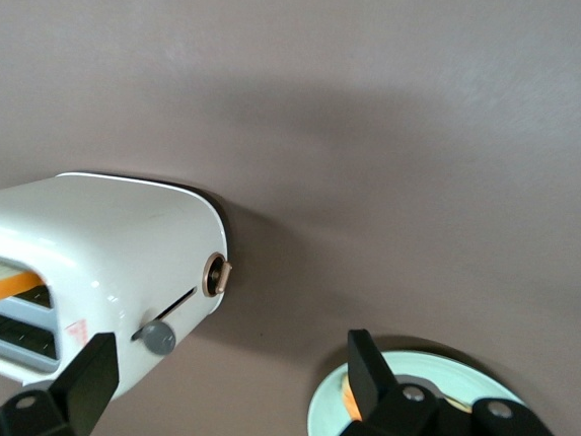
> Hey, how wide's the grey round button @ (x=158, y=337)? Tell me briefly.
The physical width of the grey round button @ (x=158, y=337) comes out to 2.4 centimeters.
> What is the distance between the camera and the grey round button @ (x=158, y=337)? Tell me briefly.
The z-distance from the camera to the grey round button @ (x=158, y=337) is 25.6 centimeters.
